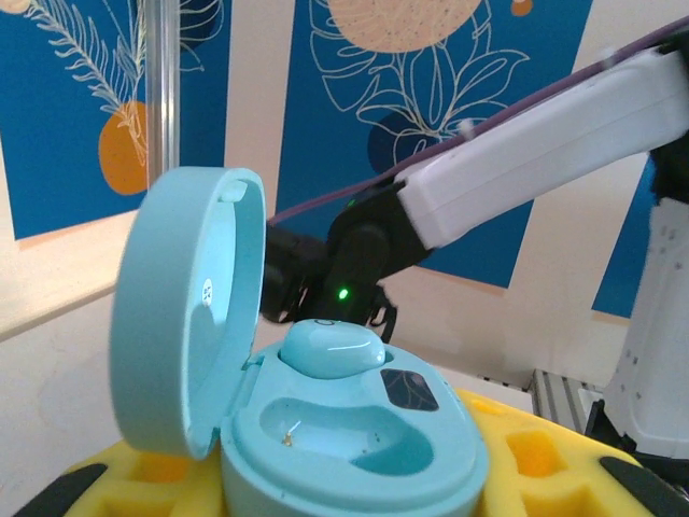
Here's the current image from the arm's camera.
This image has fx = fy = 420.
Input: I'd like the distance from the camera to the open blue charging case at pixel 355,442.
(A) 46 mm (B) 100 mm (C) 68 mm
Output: (C)
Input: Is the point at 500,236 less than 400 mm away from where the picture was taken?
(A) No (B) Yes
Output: (A)
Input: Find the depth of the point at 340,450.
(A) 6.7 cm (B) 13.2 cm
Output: (A)
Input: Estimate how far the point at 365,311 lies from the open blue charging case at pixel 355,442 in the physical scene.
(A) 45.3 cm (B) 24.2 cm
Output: (B)
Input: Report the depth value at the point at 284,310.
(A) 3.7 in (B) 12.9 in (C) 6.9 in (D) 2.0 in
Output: (B)
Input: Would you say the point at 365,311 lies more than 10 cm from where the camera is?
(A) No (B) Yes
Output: (B)
